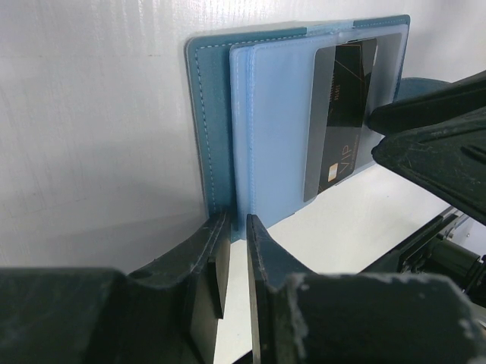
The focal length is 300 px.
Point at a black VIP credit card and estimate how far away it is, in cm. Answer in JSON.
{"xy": [355, 56], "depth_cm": 15.4}
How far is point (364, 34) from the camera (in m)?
0.15
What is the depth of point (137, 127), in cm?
10.7
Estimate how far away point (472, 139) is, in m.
0.12
